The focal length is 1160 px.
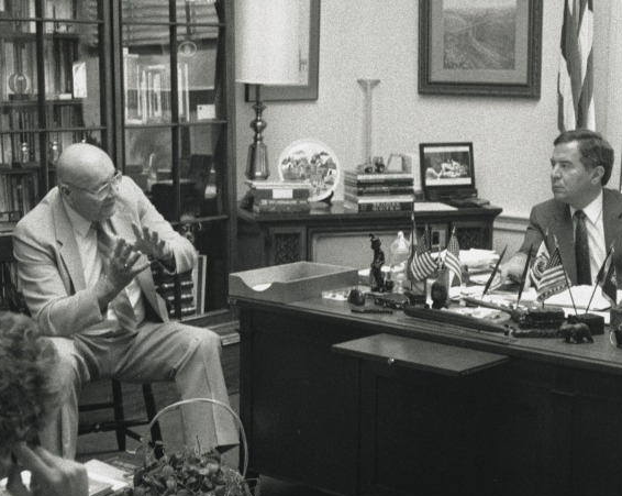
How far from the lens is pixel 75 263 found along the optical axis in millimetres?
3907

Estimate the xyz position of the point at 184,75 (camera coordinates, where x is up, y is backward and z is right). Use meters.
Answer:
(0.79, -5.37, -0.58)

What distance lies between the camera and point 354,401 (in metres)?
3.49

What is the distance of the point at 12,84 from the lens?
15.7 feet

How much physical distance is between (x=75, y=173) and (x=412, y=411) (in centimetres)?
138

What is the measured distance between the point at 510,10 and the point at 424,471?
300 cm

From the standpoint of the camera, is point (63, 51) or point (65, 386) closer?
point (65, 386)

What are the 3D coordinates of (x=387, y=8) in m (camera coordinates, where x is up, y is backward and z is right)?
(1.24, -6.01, 0.40)

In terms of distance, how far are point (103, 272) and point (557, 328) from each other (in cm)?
146

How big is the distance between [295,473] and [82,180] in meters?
1.18

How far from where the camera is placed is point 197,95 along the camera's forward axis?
5436 mm

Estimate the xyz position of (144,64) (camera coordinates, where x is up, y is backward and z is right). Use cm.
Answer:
(82, -521, -74)

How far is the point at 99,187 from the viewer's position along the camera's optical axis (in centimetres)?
387

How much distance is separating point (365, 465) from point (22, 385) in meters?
2.04

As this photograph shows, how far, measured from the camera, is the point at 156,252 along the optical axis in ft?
12.3

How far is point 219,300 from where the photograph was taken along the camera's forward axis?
563cm

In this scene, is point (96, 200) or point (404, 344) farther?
point (96, 200)

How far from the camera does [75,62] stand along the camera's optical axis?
498 centimetres

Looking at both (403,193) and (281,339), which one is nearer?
(281,339)

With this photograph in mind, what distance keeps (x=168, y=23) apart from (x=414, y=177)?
1.56 meters

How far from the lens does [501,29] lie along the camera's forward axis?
5.70 m

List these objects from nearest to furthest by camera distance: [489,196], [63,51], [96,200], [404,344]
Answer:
[404,344] < [96,200] < [63,51] < [489,196]

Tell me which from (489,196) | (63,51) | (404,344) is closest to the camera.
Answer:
(404,344)
